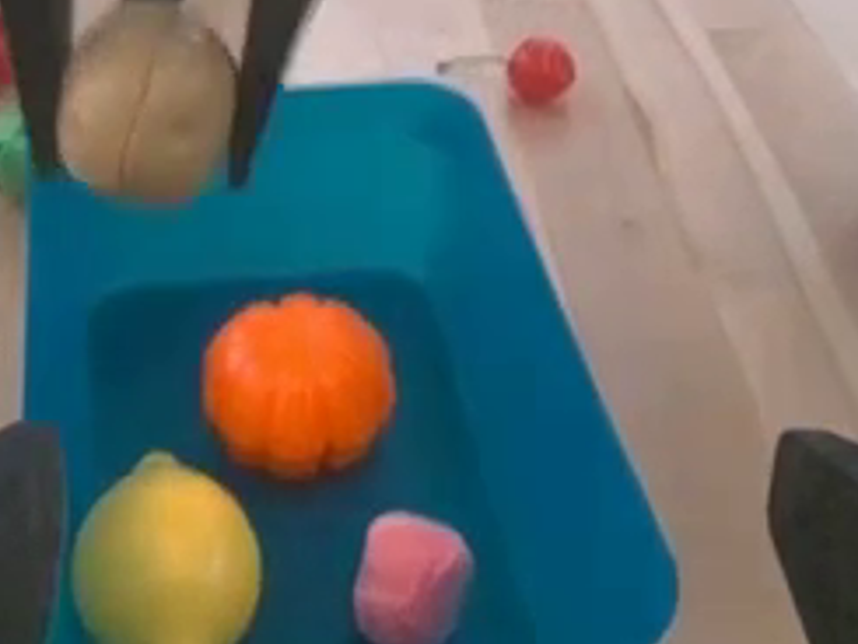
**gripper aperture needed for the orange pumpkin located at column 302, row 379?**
About 0.052 meters.

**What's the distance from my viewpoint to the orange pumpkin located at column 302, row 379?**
About 0.296 meters.

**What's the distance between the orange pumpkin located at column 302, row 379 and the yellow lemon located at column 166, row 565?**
About 0.067 meters.

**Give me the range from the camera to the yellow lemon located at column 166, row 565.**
About 0.249 meters.

